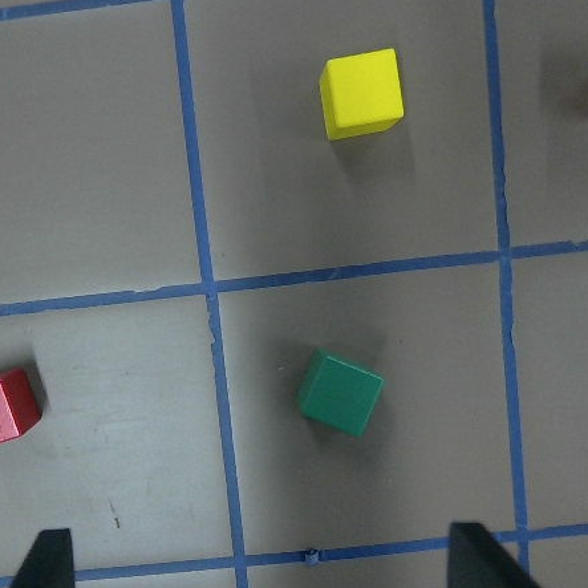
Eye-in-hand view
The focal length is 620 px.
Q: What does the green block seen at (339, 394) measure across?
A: 5.6 centimetres
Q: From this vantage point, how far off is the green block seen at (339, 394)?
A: 46.3 centimetres
